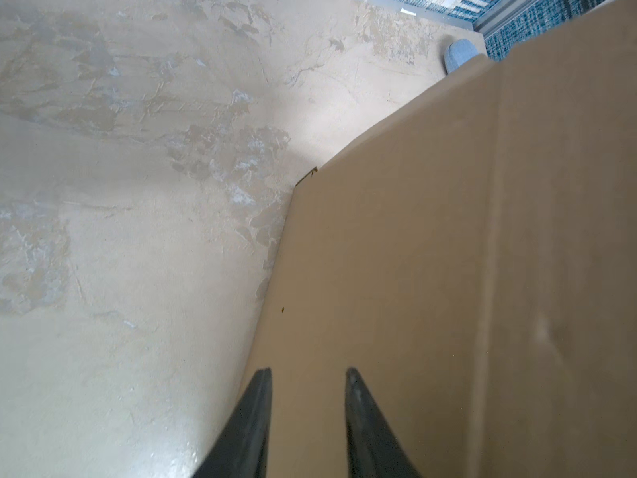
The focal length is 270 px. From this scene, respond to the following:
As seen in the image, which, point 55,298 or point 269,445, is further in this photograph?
point 55,298

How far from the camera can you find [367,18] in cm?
38.2

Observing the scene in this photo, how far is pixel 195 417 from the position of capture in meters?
0.229

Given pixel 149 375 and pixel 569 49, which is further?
pixel 149 375

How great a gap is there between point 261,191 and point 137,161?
0.368 feet

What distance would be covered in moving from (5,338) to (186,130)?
198 mm

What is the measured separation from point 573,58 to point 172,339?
0.287 meters

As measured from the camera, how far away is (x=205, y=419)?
0.233 metres

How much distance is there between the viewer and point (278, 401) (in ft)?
0.587

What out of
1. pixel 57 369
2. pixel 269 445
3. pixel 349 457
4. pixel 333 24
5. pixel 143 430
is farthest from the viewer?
pixel 333 24

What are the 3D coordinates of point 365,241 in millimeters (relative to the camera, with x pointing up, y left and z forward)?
(-1, -27, 160)

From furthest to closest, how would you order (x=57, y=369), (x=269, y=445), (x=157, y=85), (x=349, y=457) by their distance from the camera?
(x=157, y=85), (x=57, y=369), (x=269, y=445), (x=349, y=457)

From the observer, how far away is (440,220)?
0.120m

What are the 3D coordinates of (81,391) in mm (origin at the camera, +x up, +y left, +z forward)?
(-107, 177, 194)

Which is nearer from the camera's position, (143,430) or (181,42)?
(143,430)

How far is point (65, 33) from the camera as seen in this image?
0.681ft

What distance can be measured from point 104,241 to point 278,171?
16.8cm

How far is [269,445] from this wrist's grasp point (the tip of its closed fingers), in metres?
0.105

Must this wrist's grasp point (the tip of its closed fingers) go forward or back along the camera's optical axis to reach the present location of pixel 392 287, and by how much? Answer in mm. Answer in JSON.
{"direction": "forward", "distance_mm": 34}

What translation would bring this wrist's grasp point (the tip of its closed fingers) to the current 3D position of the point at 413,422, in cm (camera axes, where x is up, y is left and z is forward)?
(-1.3, -3.9, 0.4)

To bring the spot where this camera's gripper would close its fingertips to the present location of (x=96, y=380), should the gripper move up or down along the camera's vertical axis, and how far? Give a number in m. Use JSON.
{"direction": "down", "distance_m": 0.053}

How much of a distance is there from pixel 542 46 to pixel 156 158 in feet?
0.872

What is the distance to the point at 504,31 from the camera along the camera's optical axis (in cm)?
54.5

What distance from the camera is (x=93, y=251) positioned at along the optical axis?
0.205m

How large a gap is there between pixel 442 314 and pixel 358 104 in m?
0.317

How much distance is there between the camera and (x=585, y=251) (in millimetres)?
77

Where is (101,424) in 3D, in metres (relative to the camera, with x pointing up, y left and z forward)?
(-0.131, 0.165, 0.199)
